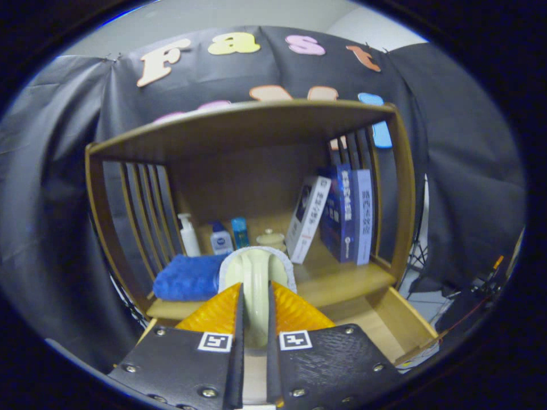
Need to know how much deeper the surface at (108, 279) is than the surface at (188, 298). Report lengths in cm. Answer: roughly 14.1 centimeters
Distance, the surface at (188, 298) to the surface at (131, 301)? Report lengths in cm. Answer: roughly 57.6 centimeters
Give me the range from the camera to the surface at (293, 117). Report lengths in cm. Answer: roughly 28.1 centimeters
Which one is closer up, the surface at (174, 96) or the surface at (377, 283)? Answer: the surface at (377, 283)
